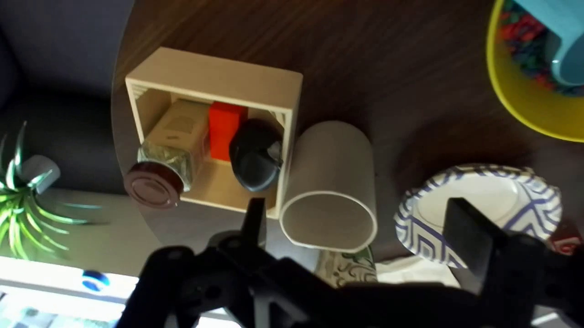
1. Check if the surface at (84, 90) is closer to camera than the jar at (169, 157). Write 1 for yes and 0 for no.
0
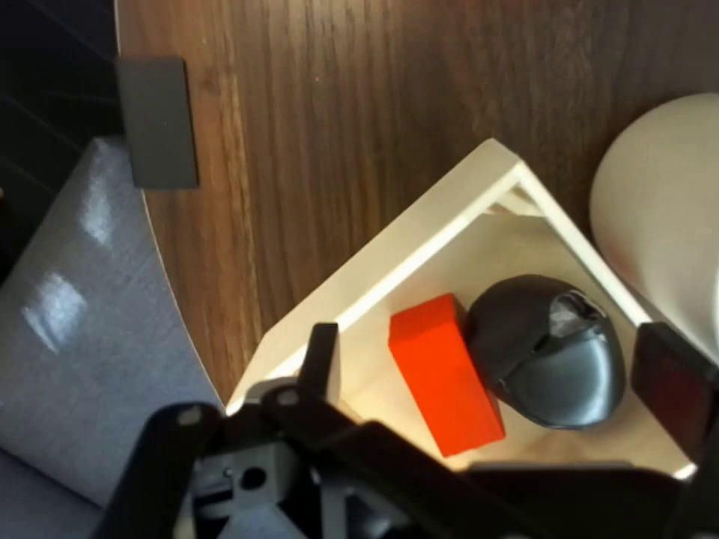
2. Check if the orange block at (446, 374) is closer to camera than the beige cup at (683, 194). Write 1 for yes and 0 for no.
0
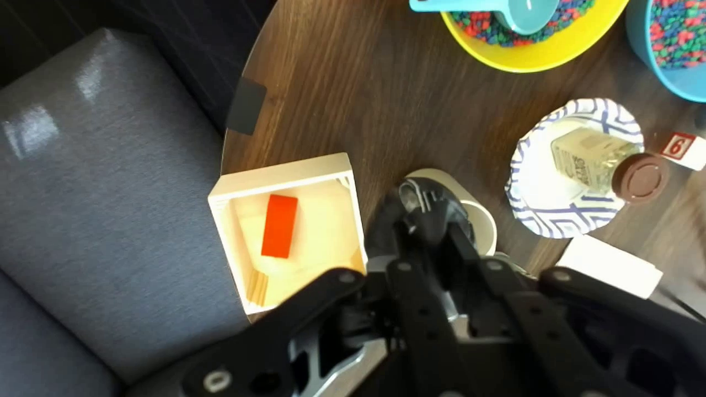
3. Check if the surface at (327, 258) is closer to camera than the wooden box at (283, 174). Write 1 for yes and 0 for no.
0
